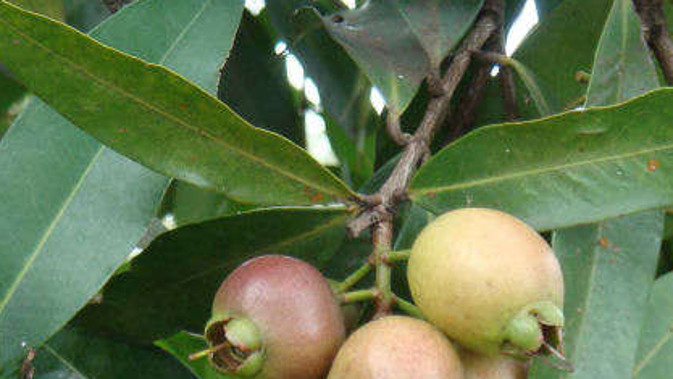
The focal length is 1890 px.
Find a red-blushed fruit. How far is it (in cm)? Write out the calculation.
Location: (488, 283)
Edge pixels: (422, 231), (559, 337)
Apparent span = sqrt((559 - 422)**2 + (337 - 231)**2) = 173 px
Actual span ~ 4.0 cm
Distance = focal length * actual span / apparent span = 1890 * 4.0 / 173 = 43.7 cm
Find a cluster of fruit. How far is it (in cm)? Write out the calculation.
Location: (399, 354)
Edge pixels: (215, 366), (560, 321)
Apparent span = sqrt((560 - 215)**2 + (366 - 321)**2) = 348 px
Actual span ~ 8.1 cm
Distance = focal length * actual span / apparent span = 1890 * 8.1 / 348 = 44.0 cm
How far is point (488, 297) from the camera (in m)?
0.427
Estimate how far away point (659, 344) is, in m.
0.474
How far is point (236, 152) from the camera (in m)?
0.461
